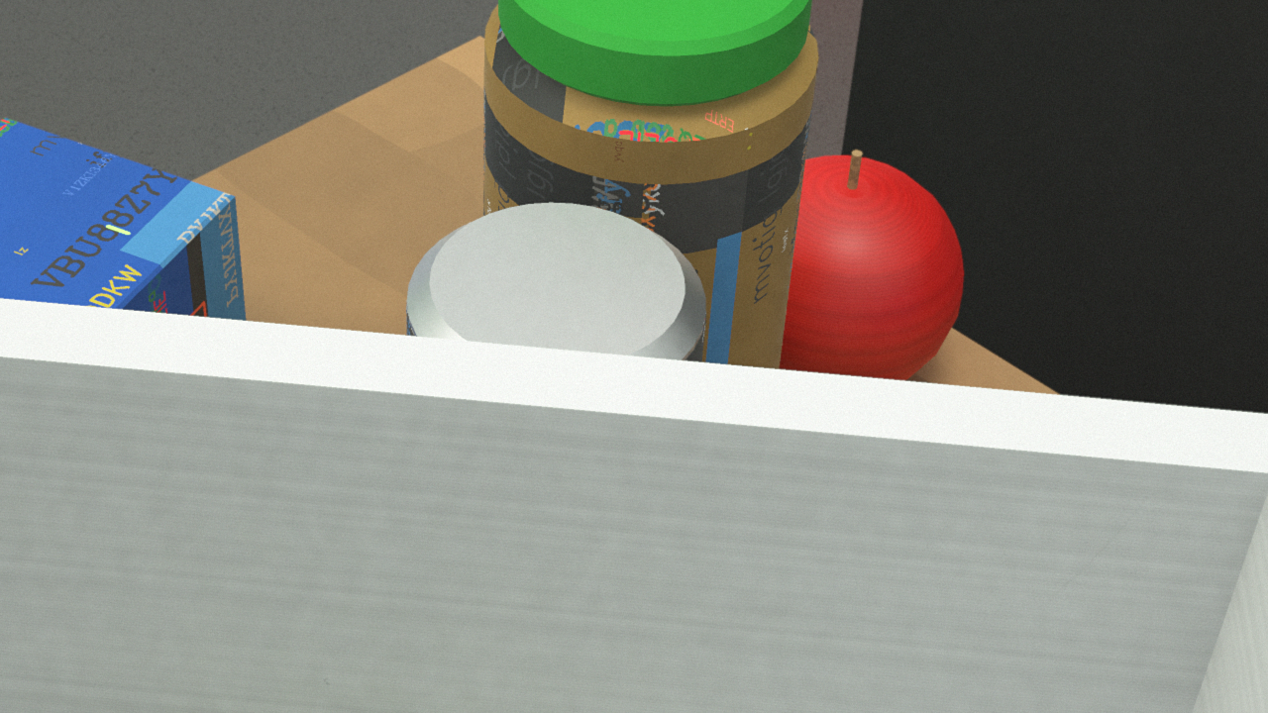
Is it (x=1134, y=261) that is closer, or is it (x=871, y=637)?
(x=871, y=637)

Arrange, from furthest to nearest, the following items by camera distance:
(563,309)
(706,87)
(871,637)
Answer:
(706,87) → (563,309) → (871,637)

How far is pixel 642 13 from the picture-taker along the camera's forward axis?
1.382 ft

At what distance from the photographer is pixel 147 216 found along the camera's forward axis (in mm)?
495

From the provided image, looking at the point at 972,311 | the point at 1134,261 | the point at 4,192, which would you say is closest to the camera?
the point at 4,192

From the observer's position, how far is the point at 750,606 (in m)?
0.336

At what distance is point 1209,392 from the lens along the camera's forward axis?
32.68 inches

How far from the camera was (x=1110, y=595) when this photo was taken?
1.077 ft

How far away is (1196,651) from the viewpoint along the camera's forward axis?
0.335m

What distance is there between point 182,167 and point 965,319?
0.997m

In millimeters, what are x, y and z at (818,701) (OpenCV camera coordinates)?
(29, 55, 350)

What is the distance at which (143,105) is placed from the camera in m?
1.821

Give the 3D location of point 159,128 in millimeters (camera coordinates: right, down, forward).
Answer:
(-386, -186, 1799)

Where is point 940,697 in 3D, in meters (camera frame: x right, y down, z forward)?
(0.048, 0.054, 0.347)

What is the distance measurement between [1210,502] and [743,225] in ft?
0.501

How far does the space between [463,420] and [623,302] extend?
0.249ft

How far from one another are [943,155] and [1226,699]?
56.5 centimetres

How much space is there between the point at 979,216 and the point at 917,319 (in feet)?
1.142

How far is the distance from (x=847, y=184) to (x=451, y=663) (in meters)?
0.225

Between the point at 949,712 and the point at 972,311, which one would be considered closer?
the point at 949,712

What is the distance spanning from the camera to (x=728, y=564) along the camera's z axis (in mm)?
330

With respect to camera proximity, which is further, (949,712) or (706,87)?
(706,87)

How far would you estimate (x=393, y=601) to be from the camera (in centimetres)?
34.2
